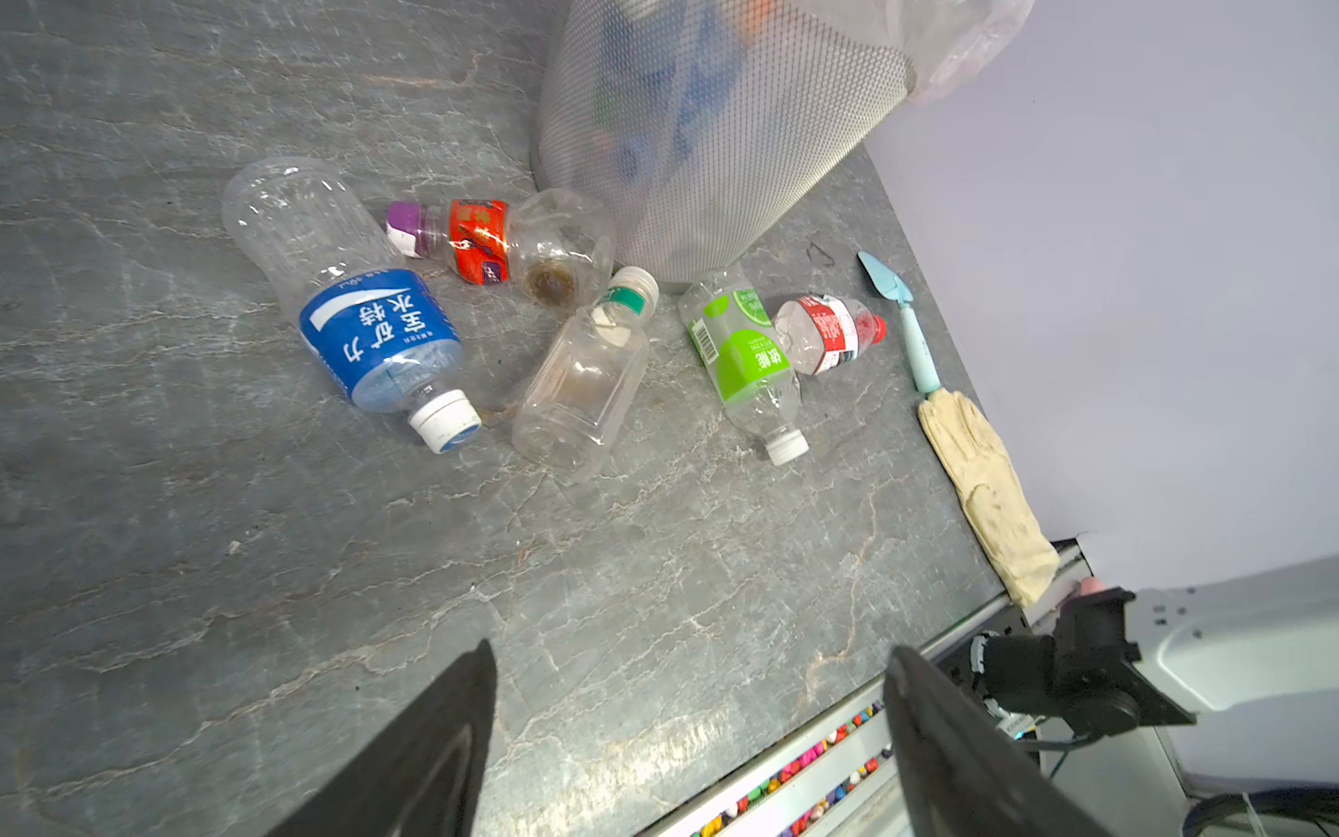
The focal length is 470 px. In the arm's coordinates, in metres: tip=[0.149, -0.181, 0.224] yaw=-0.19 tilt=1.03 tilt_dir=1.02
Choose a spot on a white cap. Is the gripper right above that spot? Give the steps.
White cap: pixel (448, 416)
Going straight down, the gripper lands at: (475, 673)
Offset right in the image ≈ -0.042 m
Offset up in the image ≈ 0.118 m
Image right, in the arm's axes = (cos(yaw), sin(yaw)) = (cos(-0.19), sin(-0.19)) = (0.982, -0.189)
Image up, in the arm's axes = (-sin(yaw), cos(yaw)) = (0.189, 0.982)
Move = offset right × image right + offset up × image up = -0.042 × (0.982, -0.189) + 0.118 × (0.189, 0.982) = (-0.019, 0.124) m
Target = tip + move = (0.149, -0.181) + (-0.019, 0.124) = (0.130, -0.057) m
Length of the move = √((-0.019)² + 0.124²) = 0.125 m
Lined up (within 0.02 m)? 0.125 ≥ 0.02, so no
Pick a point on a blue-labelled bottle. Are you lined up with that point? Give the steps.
Blue-labelled bottle: pixel (365, 312)
Going straight down, the gripper lands at: (475, 673)
Offset right in the image ≈ -0.091 m
Offset up in the image ≈ 0.155 m
Image right, in the arm's axes = (cos(yaw), sin(yaw)) = (cos(-0.19), sin(-0.19)) = (0.982, -0.189)
Image up, in the arm's axes = (-sin(yaw), cos(yaw)) = (0.189, 0.982)
Move = offset right × image right + offset up × image up = -0.091 × (0.982, -0.189) + 0.155 × (0.189, 0.982) = (-0.060, 0.169) m
Target = tip + move = (0.149, -0.181) + (-0.060, 0.169) = (0.089, -0.012) m
Length of the move = √((-0.060)² + 0.169²) = 0.179 m
Lined up (within 0.02 m)? 0.179 ≥ 0.02, so no
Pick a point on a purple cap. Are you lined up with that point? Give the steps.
Purple cap: pixel (406, 213)
Going straight down, the gripper lands at: (475, 673)
Offset right in the image ≈ -0.091 m
Offset up in the image ≈ 0.246 m
Image right, in the arm's axes = (cos(yaw), sin(yaw)) = (cos(-0.19), sin(-0.19)) = (0.982, -0.189)
Image up, in the arm's axes = (-sin(yaw), cos(yaw)) = (0.189, 0.982)
Move = offset right × image right + offset up × image up = -0.091 × (0.982, -0.189) + 0.246 × (0.189, 0.982) = (-0.043, 0.259) m
Target = tip + move = (0.149, -0.181) + (-0.043, 0.259) = (0.106, 0.078) m
Length of the move = √((-0.043)² + 0.259²) = 0.263 m
Lined up (within 0.02 m)? 0.263 ≥ 0.02, so no
